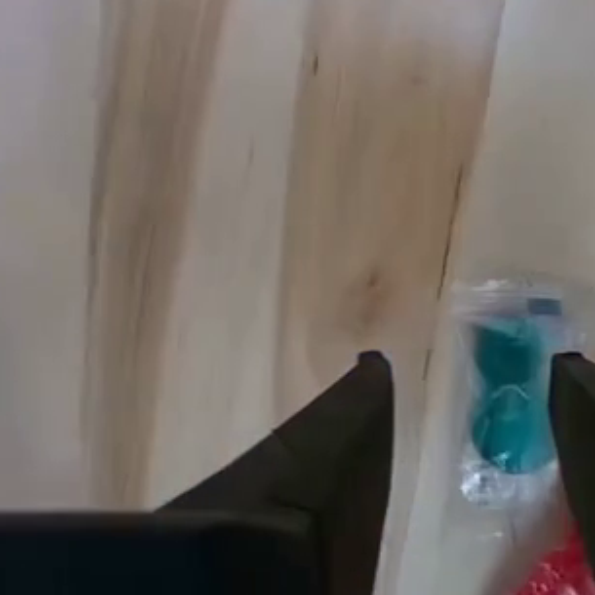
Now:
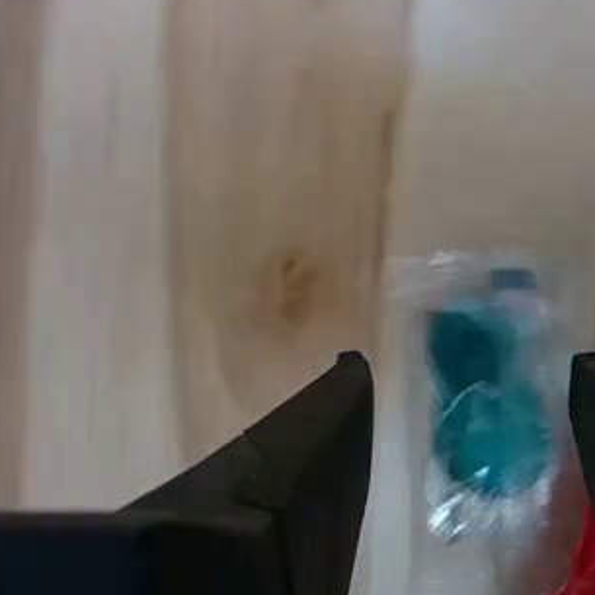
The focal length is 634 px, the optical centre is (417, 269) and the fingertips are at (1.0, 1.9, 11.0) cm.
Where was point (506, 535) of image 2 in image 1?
[521, 504]
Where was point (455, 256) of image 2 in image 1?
[502, 284]
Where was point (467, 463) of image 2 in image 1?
[496, 445]
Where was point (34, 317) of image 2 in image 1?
[174, 310]
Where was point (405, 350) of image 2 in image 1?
[455, 355]
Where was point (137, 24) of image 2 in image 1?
[285, 56]
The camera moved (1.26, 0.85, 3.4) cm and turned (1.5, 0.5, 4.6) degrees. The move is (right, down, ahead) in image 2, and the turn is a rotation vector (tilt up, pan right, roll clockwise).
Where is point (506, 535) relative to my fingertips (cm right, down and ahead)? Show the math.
Match in image 1: (521, 504)
Lens distortion: small
Without the rotation = (521, 504) rotated by (-1.5, -0.5, -4.6) degrees = (536, 514)
Disparity in x = 536 - 506 = 30 px
Pixels from centre = 536 - 417 = 119 px
Depth = (focal length · move right - pixels from centre · move ahead) / disparity = (634 · 1.26 - 119 · 3.4) / 30 = (798.84 - 404.6) / 30 = 394.24 / 30 = 13.1 cm
Right of the camera = (x - centre x) · depth / focal length = (506 - 417) · 13.1 / 634 = 1.8 cm
Down from the camera = (y - centre y) · depth / focal length = (535 - 269) · 13.1 / 634 = 5.5 cm
Offset = (right, down, depth) - fingertips = (1.8, 5.5, 13.1) - (1.0, 1.9, 11.0) = (0.8, 3.6, 2.1) cm
Would closing now pinch that exact spot? no
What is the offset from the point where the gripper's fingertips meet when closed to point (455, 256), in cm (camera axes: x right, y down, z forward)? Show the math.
Match in image 1: (502, 284)
Lens distortion: small
Without the rotation = (502, 284) rotated by (-1.5, -0.5, -4.6) degrees = (498, 294)
Disparity in x = 498 - 455 = 43 px
Pixels from centre = 498 - 417 = 81 px
Depth = (focal length · move right - pixels from centre · move ahead) / disparity = (634 · 1.26 - 81 · 3.4) / 43 = (798.84 - 275.4) / 43 = 523.44 / 43 = 12.2 cm
Right of the camera = (x - centre x) · depth / focal length = (455 - 417) · 12.2 / 634 = 0.7 cm
Down from the camera = (y - centre y) · depth / focal length = (256 - 269) · 12.2 / 634 = -0.3 cm
Offset = (right, down, depth) - fingertips = (0.7, -0.3, 12.2) - (1.0, 1.9, 11.0) = (-0.3, -2.2, 1.2) cm
Would closing now pinch that exact spot? no
